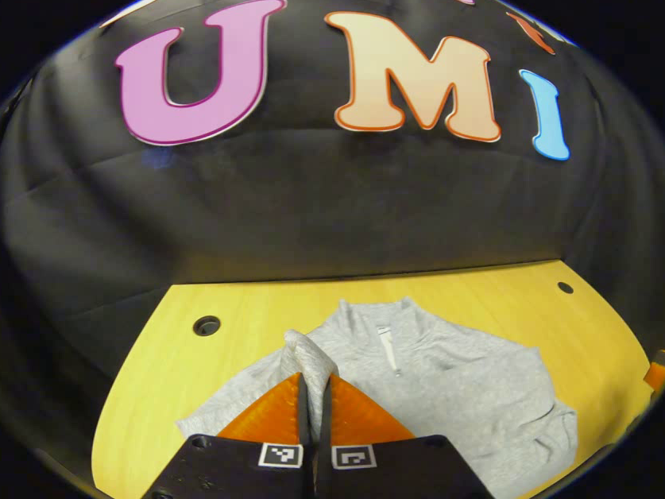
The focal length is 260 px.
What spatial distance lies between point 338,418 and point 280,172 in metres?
0.373

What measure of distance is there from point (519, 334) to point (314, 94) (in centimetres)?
56.5

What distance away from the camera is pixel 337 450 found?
5.8 centimetres

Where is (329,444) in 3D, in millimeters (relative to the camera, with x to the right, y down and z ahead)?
(0, 77, 64)

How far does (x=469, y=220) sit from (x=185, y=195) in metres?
0.546

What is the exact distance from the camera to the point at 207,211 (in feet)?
1.278

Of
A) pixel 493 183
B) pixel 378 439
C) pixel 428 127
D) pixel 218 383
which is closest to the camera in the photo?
pixel 378 439

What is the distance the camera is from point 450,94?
320mm

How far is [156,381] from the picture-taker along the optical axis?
25.8 cm

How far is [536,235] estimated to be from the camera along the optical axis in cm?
48.4

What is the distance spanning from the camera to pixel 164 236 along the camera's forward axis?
1.303 feet

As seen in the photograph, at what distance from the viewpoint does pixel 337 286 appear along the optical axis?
0.492 meters

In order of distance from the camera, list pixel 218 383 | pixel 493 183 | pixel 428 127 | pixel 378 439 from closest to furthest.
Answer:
pixel 378 439, pixel 218 383, pixel 428 127, pixel 493 183

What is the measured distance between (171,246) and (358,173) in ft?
1.217

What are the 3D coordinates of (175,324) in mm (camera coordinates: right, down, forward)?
(-277, 147, 371)

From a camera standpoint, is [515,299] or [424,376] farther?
[515,299]

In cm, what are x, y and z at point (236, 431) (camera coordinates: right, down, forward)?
(-3.6, 7.7, 6.7)

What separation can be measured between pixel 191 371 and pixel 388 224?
430mm

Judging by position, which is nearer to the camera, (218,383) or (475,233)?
(218,383)

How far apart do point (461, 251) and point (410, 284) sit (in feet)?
0.505

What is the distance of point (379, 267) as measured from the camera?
1.673 ft

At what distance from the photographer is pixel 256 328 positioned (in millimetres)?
377
